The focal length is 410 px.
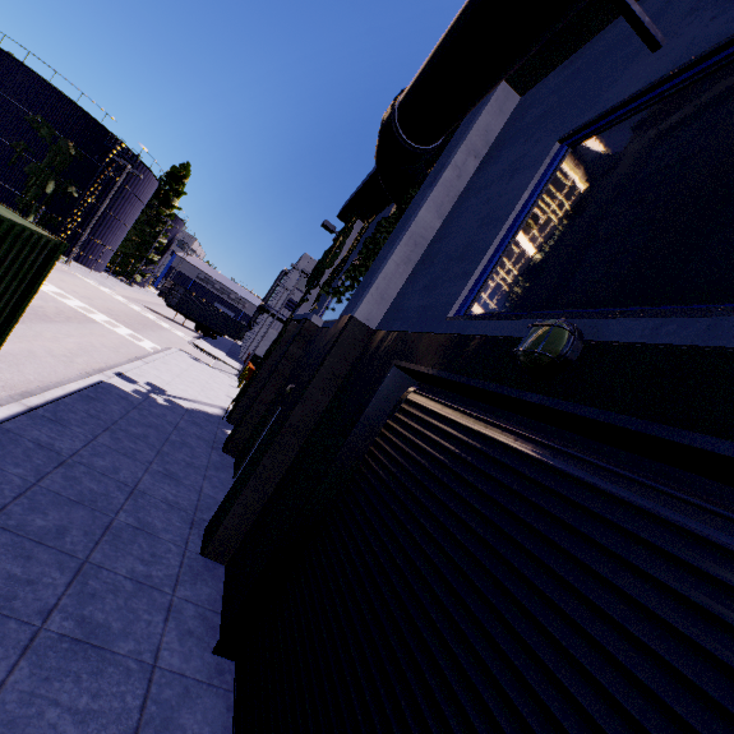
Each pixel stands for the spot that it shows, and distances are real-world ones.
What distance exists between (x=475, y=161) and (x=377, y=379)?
4.63m

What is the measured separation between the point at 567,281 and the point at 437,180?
4644mm

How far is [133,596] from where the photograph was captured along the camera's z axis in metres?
5.15

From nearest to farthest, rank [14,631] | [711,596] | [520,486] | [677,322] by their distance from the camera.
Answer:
[711,596] → [677,322] → [520,486] → [14,631]

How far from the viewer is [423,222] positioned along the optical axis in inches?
292

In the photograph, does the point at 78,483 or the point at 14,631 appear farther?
the point at 78,483

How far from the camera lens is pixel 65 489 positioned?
636 cm

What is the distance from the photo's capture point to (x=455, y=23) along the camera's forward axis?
5634 mm

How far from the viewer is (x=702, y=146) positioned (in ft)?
10.3

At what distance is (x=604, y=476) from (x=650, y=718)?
1142 mm

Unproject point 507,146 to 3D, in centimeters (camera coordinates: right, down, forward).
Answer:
(223, -352, 674)

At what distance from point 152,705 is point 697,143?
22.9 feet

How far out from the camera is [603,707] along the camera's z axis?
1.81m

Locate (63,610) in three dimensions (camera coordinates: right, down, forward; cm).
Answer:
(-341, 274, 437)

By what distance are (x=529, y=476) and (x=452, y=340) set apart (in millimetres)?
1936

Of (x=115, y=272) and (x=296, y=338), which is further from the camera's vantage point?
(x=115, y=272)

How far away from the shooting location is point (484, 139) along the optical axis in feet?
24.9

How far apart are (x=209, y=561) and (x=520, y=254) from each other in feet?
22.2

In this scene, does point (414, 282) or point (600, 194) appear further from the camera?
point (414, 282)

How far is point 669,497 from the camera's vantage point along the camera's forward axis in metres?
2.12

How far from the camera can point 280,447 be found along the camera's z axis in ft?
23.2

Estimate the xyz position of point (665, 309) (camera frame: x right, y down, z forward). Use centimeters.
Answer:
(171, -33, 242)

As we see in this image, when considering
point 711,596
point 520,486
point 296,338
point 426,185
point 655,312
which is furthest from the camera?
point 296,338
